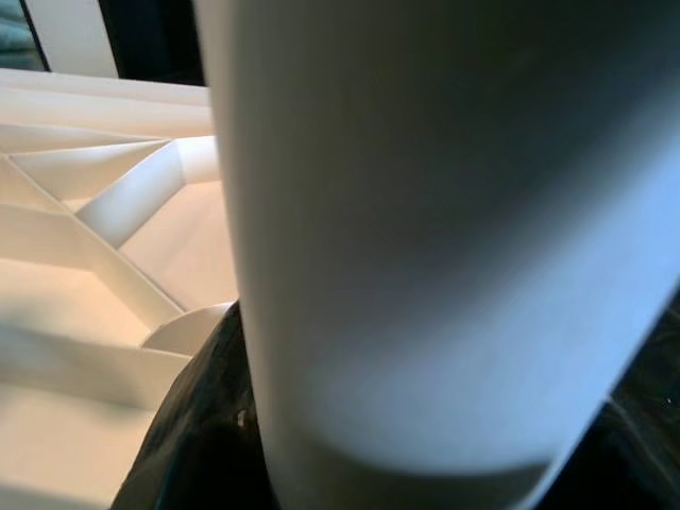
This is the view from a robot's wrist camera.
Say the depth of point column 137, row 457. 59 mm
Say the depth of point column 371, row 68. 43 mm
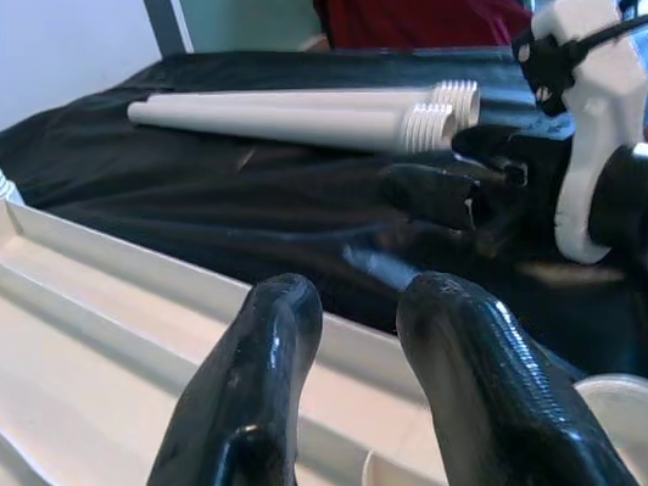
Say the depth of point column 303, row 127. 452 mm
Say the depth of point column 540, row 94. 226 mm
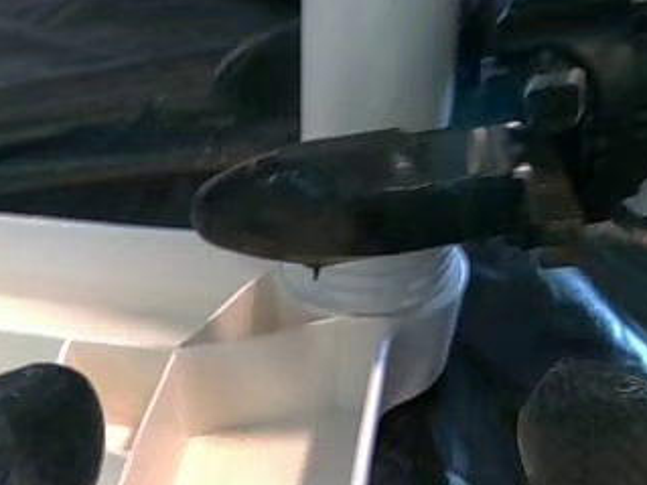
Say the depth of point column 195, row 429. 223 mm
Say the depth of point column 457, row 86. 211 mm
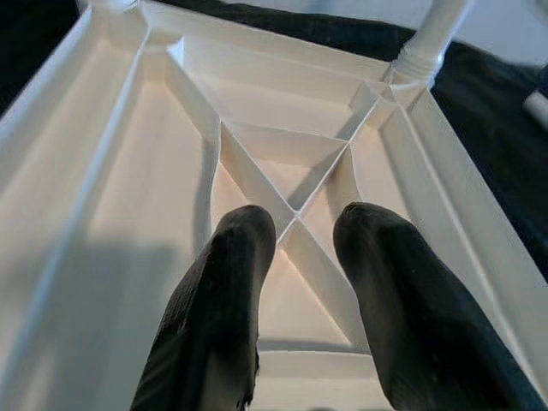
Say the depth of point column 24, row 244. 132 mm
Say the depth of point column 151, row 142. 197 mm
